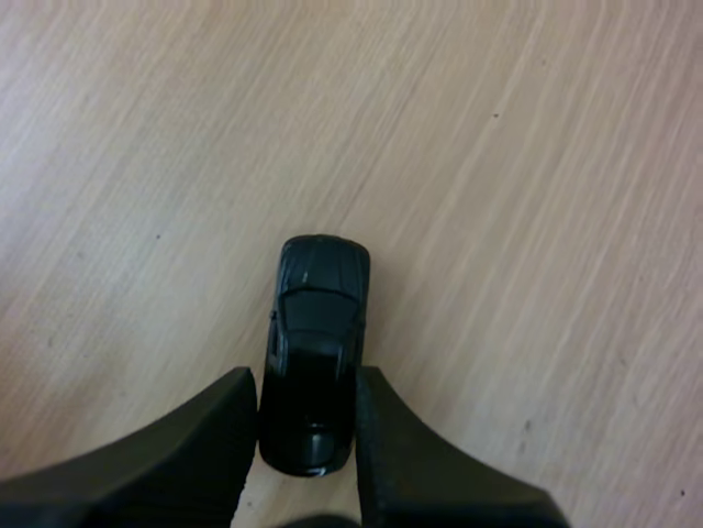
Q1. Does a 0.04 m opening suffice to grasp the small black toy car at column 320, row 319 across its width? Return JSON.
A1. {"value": true}

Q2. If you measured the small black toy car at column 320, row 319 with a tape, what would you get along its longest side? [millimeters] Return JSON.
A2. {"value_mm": 64}

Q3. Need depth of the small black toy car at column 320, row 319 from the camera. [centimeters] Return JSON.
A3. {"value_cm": 11.1}

